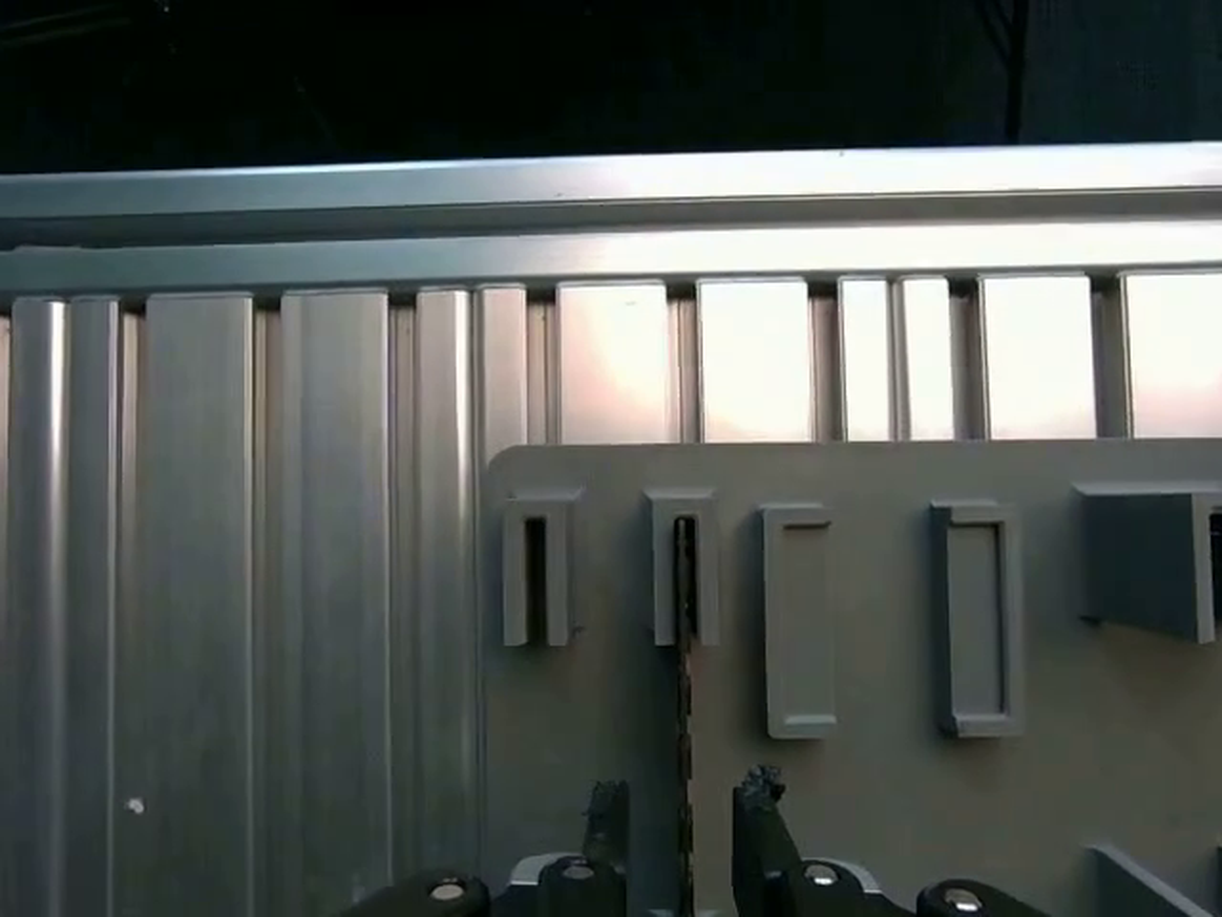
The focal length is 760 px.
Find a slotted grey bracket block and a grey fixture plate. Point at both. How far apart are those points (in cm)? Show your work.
Slotted grey bracket block: at (799, 648), depth ≈ 19.5 cm
Grey fixture plate: at (957, 726), depth ≈ 19.1 cm
Offset across the image ≈ 4.4 cm
Depth offset = 19.5 - 19.1 = 0.4 cm
Straight-line distance = √(offset across the image² + depth offset²) = √(4.4² + 0.4²) = 4.4 cm
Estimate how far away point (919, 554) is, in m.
0.203
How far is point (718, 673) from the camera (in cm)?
20.4
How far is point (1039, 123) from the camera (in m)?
1.004
